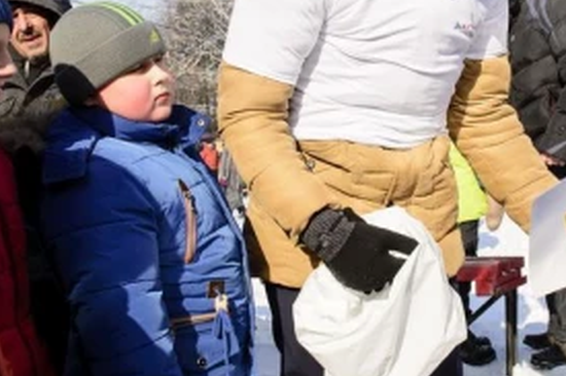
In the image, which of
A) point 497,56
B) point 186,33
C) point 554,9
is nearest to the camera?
point 497,56

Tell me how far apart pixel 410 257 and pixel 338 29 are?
0.54 metres

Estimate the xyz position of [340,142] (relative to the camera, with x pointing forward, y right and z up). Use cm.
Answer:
(221, 13, 10)

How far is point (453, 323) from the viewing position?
7.06 feet

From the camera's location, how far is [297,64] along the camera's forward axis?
2137mm

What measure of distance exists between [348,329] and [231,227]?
16.2 inches

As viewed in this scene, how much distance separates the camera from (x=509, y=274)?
4349mm

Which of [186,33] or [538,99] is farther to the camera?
[186,33]

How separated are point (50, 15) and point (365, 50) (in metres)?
1.79

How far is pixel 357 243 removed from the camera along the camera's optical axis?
2002 mm

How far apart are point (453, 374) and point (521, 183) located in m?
0.56

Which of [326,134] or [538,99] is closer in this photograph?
[326,134]

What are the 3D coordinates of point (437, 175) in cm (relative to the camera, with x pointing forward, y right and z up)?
(232, 37, 3)

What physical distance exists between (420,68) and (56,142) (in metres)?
0.83

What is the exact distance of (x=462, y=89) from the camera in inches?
101

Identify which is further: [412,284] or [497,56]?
[497,56]

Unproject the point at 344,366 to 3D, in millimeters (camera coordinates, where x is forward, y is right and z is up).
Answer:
(2084, 132, -374)

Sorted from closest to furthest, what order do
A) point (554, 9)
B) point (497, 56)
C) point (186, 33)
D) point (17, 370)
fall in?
1. point (17, 370)
2. point (497, 56)
3. point (554, 9)
4. point (186, 33)

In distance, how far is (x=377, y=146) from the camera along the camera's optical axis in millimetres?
2227

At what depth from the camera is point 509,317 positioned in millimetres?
4360

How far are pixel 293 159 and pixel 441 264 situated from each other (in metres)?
0.40

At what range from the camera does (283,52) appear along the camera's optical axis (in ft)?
6.93

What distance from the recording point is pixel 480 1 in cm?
234
